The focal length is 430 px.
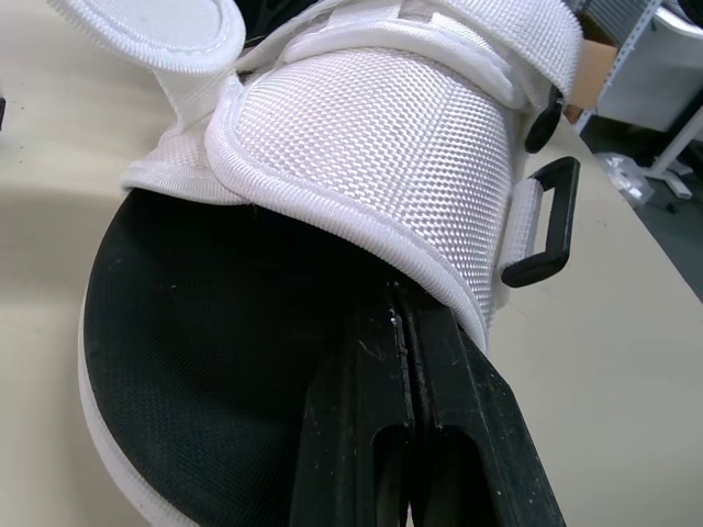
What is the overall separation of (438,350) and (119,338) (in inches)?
2.65

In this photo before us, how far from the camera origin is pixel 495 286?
0.101 meters

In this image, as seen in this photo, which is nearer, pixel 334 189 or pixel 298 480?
pixel 298 480

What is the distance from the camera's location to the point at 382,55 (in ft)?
0.336

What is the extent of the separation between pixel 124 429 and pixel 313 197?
0.055m

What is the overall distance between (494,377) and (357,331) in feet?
0.073

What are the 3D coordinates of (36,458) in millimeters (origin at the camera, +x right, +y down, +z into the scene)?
(-88, 53, 118)

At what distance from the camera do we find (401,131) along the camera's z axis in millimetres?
88

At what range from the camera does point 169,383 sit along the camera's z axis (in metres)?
0.087

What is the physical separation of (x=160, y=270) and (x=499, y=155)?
0.087 m

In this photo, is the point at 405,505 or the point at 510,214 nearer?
the point at 405,505

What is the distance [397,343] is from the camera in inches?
2.64

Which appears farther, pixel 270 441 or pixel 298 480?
pixel 270 441

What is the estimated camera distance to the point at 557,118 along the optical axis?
0.398 feet

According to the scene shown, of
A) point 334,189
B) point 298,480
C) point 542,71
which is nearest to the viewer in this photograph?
point 298,480

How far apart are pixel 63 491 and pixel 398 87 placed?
0.438 feet

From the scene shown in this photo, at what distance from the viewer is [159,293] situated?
0.101 metres

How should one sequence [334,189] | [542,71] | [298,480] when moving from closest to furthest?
[298,480]
[334,189]
[542,71]

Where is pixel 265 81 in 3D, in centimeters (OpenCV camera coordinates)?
(-2.1, -4.6, 10.5)

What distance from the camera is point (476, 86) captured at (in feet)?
0.338

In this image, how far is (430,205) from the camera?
0.265 ft

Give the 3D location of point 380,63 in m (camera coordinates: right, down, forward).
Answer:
(0.007, -0.048, 0.101)
